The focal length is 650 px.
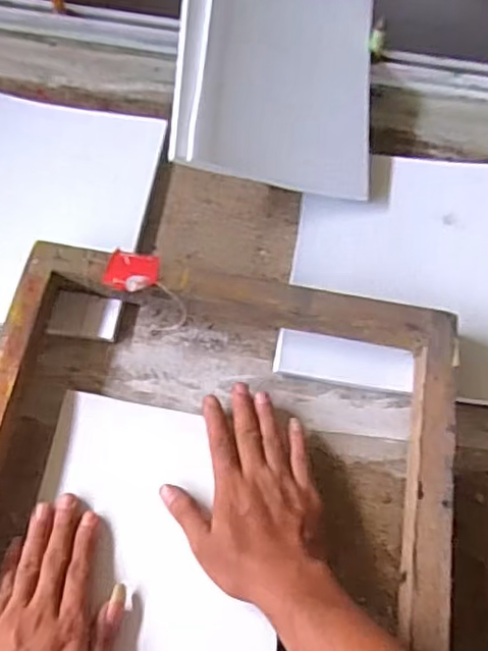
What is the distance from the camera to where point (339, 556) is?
1.827 ft

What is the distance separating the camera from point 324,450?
1.923 ft

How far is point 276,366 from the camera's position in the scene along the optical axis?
610 mm

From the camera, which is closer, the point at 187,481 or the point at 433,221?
the point at 187,481

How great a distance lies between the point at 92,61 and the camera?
2.426ft

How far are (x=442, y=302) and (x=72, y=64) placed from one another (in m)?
0.494

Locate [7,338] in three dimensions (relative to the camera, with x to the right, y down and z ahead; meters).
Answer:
(-0.207, 0.012, 0.562)

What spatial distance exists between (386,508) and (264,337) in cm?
18.7

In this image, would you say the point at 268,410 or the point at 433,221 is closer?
the point at 268,410

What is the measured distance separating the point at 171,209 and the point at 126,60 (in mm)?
204

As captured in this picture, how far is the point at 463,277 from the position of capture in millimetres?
639

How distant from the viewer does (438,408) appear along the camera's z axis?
0.553 m

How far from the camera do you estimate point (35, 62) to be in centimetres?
73.8

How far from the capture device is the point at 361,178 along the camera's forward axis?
67.2 centimetres

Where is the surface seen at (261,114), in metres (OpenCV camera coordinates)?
(0.018, -0.217, 0.659)

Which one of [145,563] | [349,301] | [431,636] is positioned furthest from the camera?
[349,301]

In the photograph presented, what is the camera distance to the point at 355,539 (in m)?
0.558

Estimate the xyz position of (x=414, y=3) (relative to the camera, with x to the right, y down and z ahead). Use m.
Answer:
(0.330, -0.624, 1.243)

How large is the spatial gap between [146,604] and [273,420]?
0.181 metres

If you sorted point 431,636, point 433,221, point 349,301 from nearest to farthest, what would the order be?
point 431,636
point 349,301
point 433,221

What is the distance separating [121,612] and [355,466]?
22.9cm

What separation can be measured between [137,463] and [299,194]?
31.8 centimetres

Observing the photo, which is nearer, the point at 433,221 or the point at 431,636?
the point at 431,636
